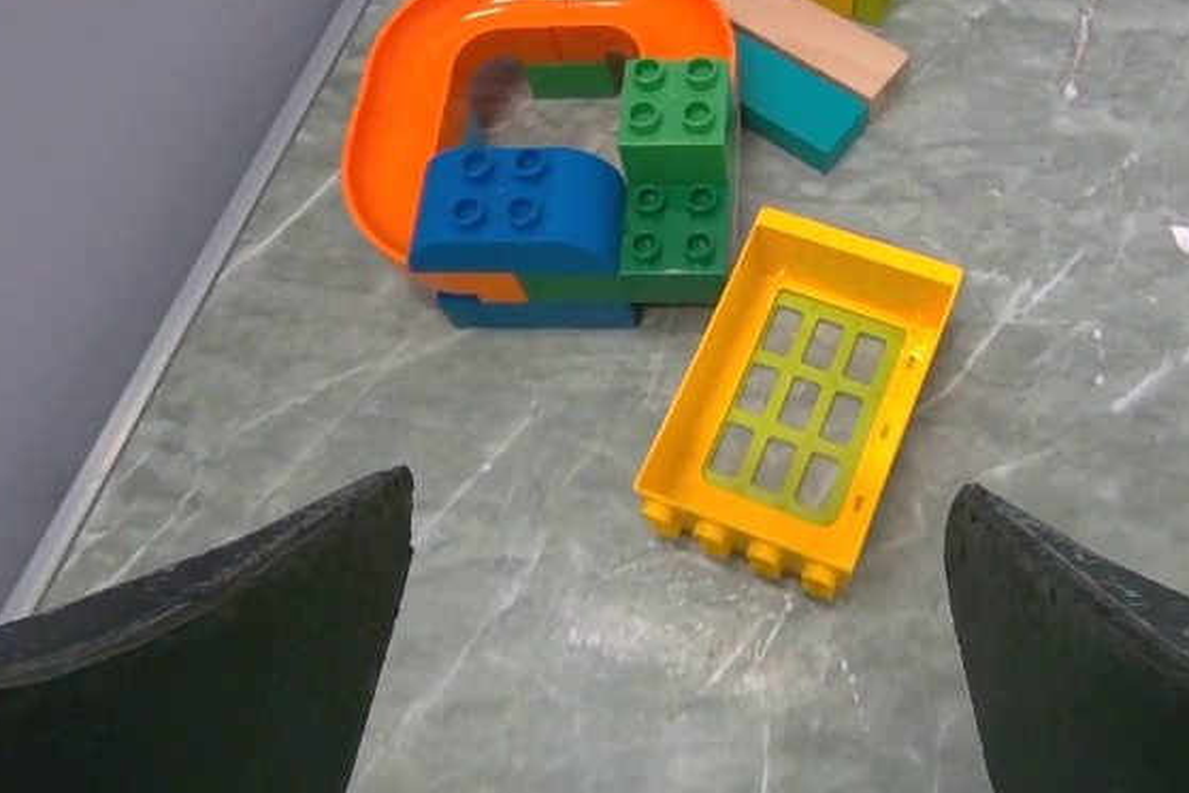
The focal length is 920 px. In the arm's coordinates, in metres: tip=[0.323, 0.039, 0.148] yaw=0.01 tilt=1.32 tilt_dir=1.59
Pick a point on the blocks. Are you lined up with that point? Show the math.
Blocks: pixel (569, 192)
Going straight down, the gripper lands at: (723, 638)
Error right in the picture ≈ -0.041 m
Error up in the picture ≈ 0.116 m
Picture right, in the arm's axes = (cos(yaw), sin(yaw)) = (cos(0.01), sin(0.01)) = (1.000, 0.010)
Picture up, in the arm's axes = (-sin(yaw), cos(yaw)) = (-0.010, 1.000)
Move = error right * picture right + error up * picture up = -0.041 * (1.000, 0.010) + 0.116 * (-0.010, 1.000) = (-0.042, 0.116) m
Target = tip + move = (0.323, 0.039) + (-0.042, 0.116) = (0.281, 0.155) m
Length of the move = sqrt((-0.042)^2 + 0.116^2) = 0.123 m
Lined up (within 0.02 m)? 0.123 >= 0.02, so no
